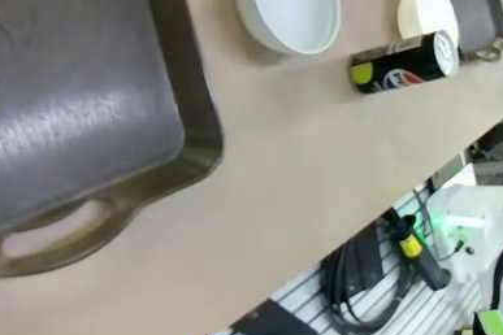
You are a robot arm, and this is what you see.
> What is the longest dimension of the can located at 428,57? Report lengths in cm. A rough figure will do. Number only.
12
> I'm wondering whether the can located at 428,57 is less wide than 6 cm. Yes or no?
Yes
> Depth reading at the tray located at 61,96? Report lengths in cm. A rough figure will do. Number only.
29
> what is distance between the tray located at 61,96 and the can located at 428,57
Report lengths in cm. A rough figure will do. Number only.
33
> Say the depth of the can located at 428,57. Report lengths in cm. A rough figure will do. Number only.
45
